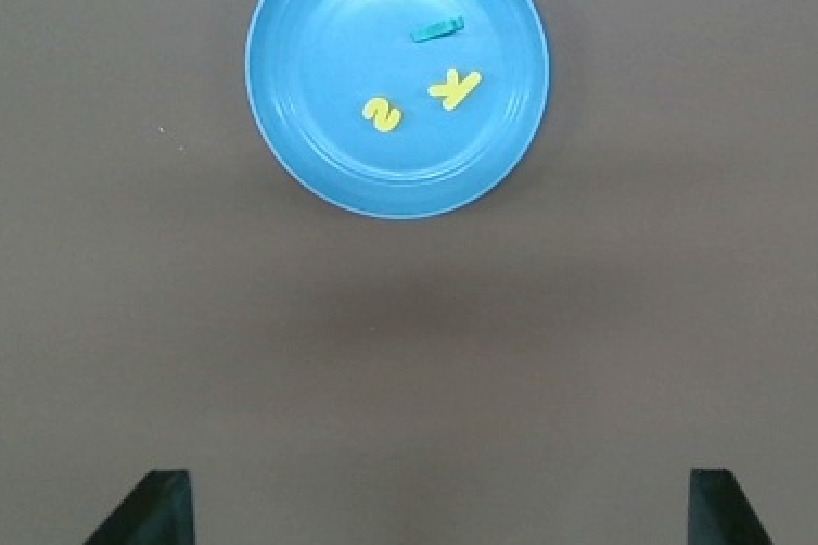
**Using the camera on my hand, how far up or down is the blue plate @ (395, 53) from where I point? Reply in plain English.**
A correction of 4.1 in up.

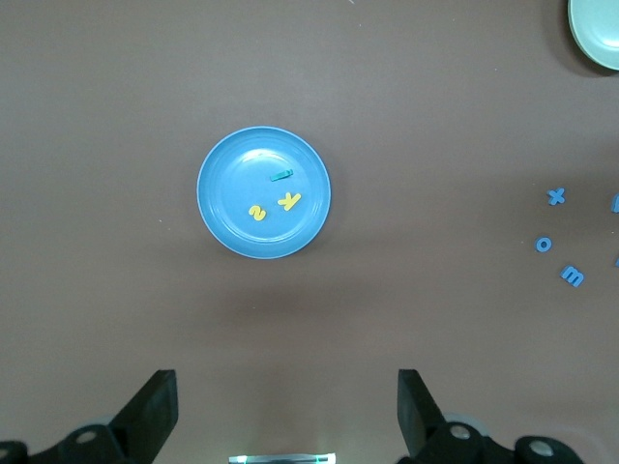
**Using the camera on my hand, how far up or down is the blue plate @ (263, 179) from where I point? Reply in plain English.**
A correction of 4.4 in up.

